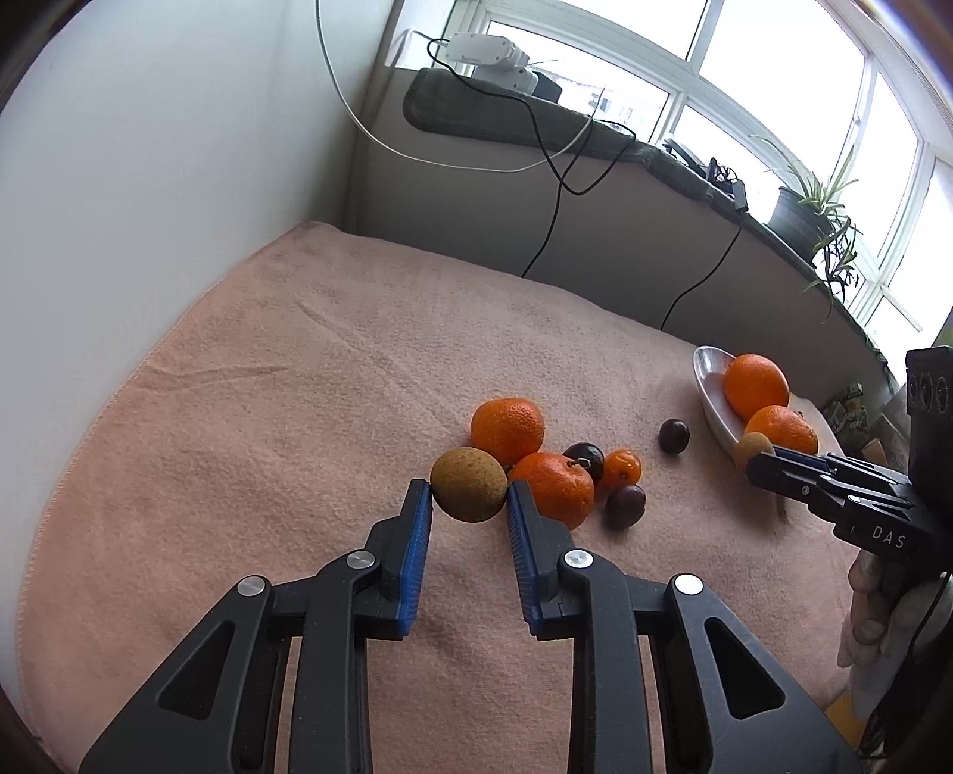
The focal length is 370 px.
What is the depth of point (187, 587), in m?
0.094
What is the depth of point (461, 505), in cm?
11.2
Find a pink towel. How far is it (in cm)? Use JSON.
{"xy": [298, 387], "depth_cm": 18.3}
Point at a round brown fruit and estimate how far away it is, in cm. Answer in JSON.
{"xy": [469, 477], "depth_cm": 11.3}
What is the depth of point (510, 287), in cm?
32.9
